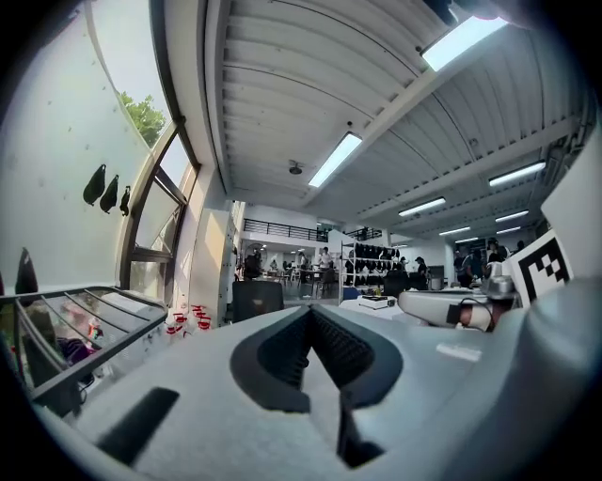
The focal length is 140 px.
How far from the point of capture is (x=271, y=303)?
1.24m

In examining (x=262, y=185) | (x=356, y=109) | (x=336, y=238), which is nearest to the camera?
(x=356, y=109)

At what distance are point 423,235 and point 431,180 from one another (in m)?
2.68

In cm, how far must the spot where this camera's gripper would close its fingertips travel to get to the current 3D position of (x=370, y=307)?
150.1

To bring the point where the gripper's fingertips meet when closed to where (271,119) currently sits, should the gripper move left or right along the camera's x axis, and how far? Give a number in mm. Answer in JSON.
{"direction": "left", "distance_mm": 424}

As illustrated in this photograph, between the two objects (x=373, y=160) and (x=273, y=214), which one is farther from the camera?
(x=273, y=214)

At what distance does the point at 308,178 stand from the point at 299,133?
104.2cm

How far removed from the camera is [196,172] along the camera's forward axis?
179.4 centimetres

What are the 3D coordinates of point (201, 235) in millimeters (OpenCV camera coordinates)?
(-1430, -30, 1739)

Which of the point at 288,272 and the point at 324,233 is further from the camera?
the point at 324,233

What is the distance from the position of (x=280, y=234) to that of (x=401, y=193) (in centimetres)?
349.2

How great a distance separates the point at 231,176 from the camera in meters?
2.67

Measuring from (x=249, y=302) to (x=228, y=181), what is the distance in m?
2.55

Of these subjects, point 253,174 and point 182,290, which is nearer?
point 182,290

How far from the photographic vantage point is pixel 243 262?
4.25 meters

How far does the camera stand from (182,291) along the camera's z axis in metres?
1.50

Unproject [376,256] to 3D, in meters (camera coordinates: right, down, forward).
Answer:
(2.002, 0.515, 3.704)

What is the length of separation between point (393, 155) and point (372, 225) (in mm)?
2604

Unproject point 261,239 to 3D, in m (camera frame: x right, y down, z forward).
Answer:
(-1.332, 0.048, 4.265)

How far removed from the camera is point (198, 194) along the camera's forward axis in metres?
1.79

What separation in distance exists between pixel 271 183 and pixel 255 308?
2.58 meters

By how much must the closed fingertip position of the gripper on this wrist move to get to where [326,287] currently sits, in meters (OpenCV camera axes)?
(0.653, 1.445, 3.957)

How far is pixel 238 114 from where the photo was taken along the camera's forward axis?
135.1 centimetres

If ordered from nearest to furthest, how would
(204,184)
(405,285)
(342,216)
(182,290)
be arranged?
(182,290) → (204,184) → (405,285) → (342,216)

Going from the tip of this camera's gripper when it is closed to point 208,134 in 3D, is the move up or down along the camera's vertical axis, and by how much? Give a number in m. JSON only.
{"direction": "up", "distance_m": 1.327}

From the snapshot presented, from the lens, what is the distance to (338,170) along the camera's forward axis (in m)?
2.04

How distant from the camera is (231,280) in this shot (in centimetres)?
265.7
